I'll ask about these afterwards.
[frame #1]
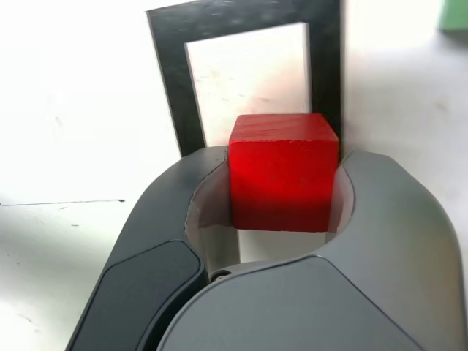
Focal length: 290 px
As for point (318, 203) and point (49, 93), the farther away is point (49, 93).
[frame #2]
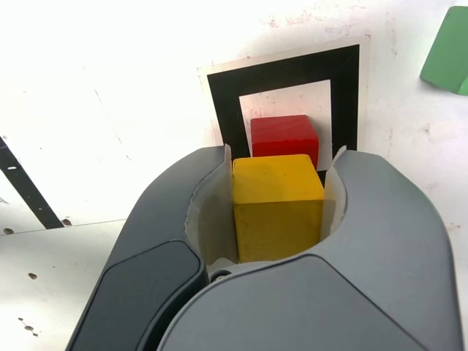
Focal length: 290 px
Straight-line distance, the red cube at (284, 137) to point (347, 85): 61 mm.
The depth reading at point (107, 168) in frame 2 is 232 mm.
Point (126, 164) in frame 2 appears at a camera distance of 230 mm.
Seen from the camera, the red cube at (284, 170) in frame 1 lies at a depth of 107 mm.
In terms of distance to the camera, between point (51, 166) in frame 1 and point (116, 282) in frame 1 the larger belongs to point (51, 166) in frame 1.
